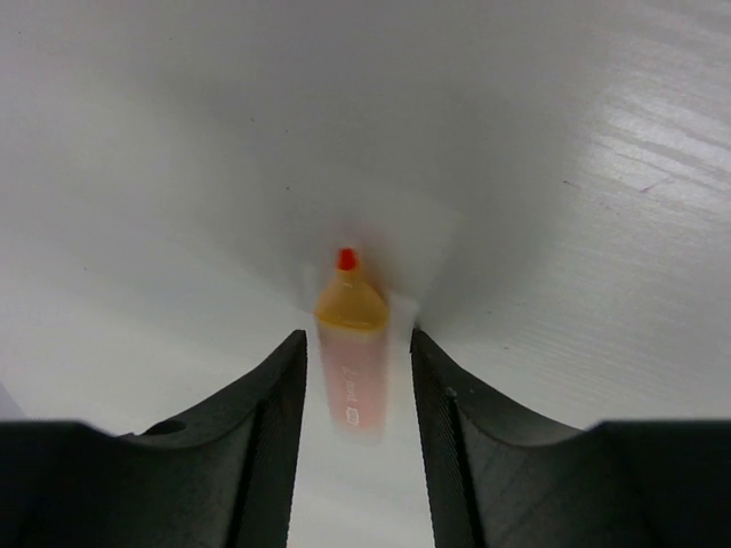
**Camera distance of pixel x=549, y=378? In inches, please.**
5.7 inches.

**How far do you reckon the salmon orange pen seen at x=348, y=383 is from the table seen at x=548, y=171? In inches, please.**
3.9 inches.

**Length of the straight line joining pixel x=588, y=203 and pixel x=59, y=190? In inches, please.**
6.6 inches.

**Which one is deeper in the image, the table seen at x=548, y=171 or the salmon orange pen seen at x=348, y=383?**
The salmon orange pen.

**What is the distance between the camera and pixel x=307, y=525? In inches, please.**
13.5 inches.

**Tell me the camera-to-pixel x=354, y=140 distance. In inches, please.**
4.3 inches.

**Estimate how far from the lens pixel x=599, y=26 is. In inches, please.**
3.1 inches.

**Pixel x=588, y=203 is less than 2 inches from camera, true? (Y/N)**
N.

